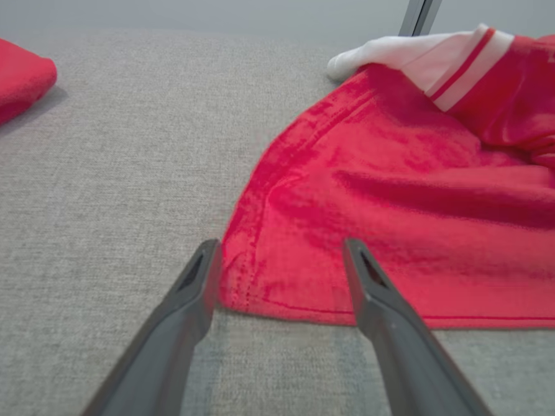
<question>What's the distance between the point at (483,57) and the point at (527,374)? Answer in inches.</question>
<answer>Roughly 6.1 inches</answer>
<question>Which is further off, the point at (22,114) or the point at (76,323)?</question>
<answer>The point at (22,114)</answer>
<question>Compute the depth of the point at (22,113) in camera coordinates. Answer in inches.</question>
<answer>Roughly 7.4 inches</answer>
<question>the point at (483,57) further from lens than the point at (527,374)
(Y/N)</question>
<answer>Y</answer>
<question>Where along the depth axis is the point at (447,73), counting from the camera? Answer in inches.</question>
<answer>Roughly 6.8 inches</answer>
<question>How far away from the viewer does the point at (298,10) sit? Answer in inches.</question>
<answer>Roughly 21.3 inches</answer>
